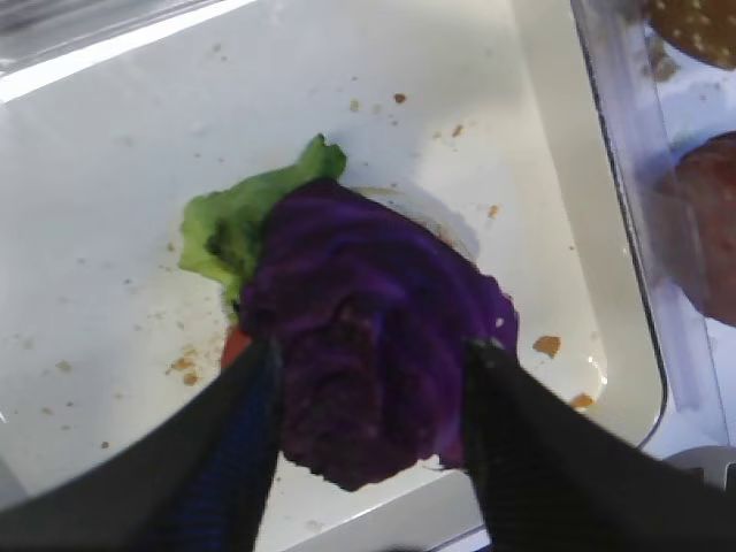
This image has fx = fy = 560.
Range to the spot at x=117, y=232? 193mm, roughly.
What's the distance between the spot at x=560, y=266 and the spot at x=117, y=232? It comes to 167mm.
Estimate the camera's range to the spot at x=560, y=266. Maybe 228mm.
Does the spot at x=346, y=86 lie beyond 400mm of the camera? no
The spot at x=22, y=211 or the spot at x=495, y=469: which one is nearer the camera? The nearer one is the spot at x=495, y=469.
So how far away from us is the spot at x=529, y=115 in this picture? It's about 209mm away.
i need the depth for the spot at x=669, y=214 Roughly 211mm from the viewpoint.
